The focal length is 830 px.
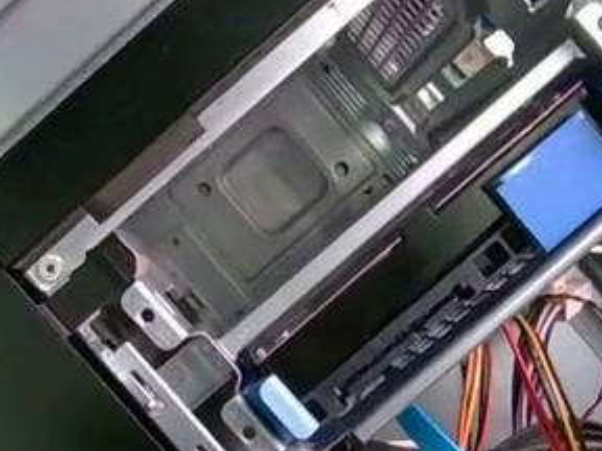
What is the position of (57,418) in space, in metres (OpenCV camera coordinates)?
(-0.052, 0.042, 0.171)

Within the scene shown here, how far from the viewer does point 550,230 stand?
199 mm

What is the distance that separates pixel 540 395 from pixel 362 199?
0.106 metres

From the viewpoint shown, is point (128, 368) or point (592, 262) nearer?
point (128, 368)

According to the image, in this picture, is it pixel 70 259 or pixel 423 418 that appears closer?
pixel 70 259

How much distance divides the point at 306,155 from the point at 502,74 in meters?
0.119

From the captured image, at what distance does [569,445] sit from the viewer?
28.2 cm

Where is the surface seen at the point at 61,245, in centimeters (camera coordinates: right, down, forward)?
(-5.3, 0.4, 17.8)

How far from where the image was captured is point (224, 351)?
0.631ft

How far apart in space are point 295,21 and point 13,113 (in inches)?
7.92

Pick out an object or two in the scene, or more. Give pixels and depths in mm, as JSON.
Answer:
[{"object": "disk", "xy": [444, 324], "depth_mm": 206}]

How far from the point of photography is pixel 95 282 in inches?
6.93

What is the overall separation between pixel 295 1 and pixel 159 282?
83 mm

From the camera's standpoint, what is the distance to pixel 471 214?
0.202m

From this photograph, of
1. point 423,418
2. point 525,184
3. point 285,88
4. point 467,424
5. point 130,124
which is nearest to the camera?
point 130,124

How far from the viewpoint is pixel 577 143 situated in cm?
19.9

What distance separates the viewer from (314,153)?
350mm

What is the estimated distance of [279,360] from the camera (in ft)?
0.641
